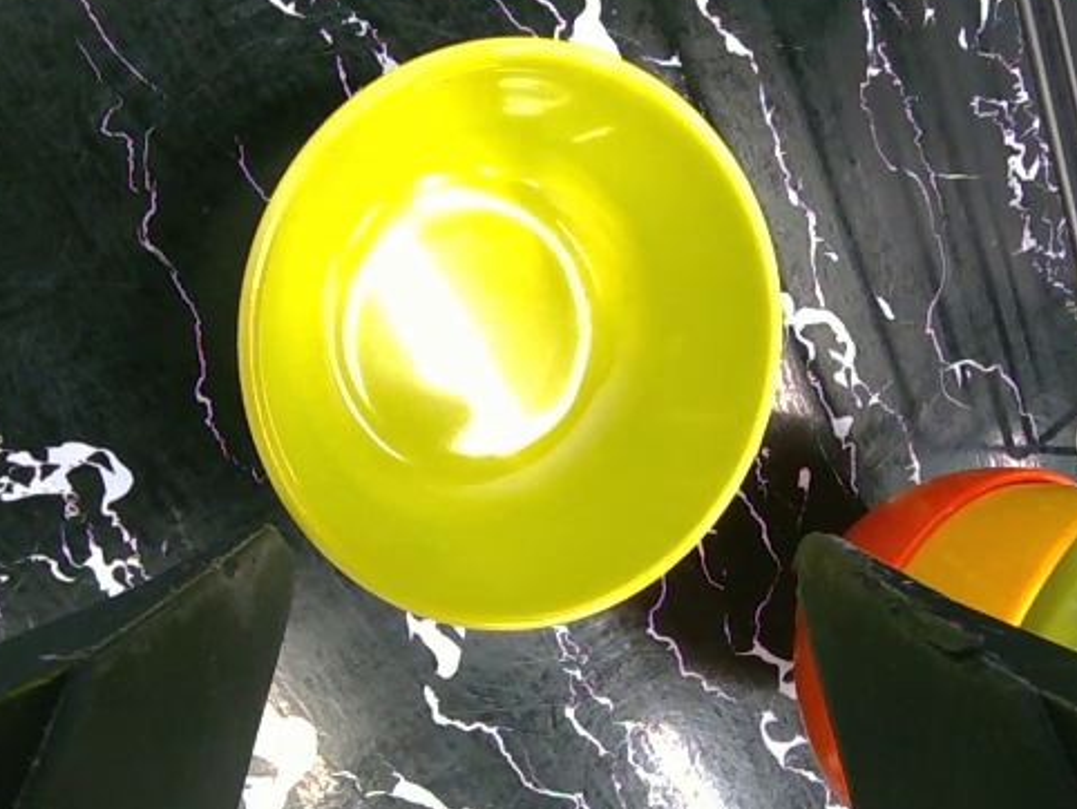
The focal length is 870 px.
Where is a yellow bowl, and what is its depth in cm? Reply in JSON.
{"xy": [508, 313], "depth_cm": 20.9}
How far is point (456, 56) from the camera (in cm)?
15.0
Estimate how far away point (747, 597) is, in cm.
26.9
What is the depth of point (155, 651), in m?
0.10
